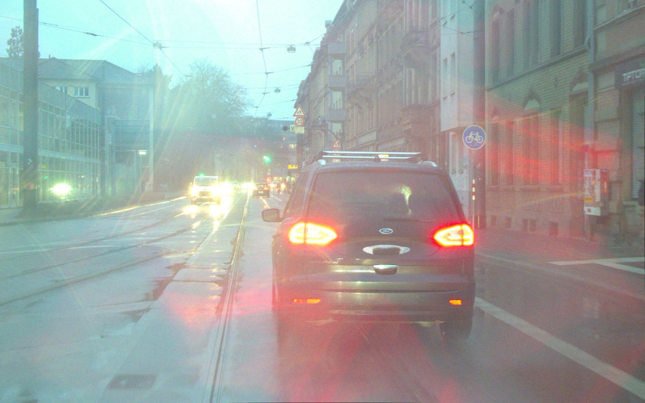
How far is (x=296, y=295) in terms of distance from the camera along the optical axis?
953 cm

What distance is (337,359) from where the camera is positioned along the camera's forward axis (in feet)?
31.3

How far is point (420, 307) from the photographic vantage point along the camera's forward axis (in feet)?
31.5

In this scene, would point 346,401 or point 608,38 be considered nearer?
point 346,401

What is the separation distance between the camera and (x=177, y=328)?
9.64m

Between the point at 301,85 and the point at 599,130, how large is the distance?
46.2 metres

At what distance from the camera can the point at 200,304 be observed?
9.56 meters

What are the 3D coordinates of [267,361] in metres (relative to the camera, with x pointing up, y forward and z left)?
(-1.36, 9.56, 0.44)

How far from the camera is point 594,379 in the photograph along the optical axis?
9306 millimetres

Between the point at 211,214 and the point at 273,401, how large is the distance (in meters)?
1.62

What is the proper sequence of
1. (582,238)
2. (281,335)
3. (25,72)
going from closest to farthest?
(281,335) < (582,238) < (25,72)

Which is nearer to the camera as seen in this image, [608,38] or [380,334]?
[380,334]

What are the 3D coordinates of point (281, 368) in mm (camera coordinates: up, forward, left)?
(-1404, 9493, 324)

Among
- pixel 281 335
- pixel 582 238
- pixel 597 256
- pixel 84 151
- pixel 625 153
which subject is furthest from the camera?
pixel 84 151

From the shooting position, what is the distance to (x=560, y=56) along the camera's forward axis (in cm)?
3018

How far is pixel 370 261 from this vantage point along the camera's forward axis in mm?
9644

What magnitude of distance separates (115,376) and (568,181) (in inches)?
898

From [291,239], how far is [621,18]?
17.2 m

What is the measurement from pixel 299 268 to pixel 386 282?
0.74 m

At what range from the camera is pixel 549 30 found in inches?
1265

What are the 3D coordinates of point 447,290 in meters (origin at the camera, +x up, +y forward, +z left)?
(-0.78, 9.65, -1.07)

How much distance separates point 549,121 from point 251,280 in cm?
2354
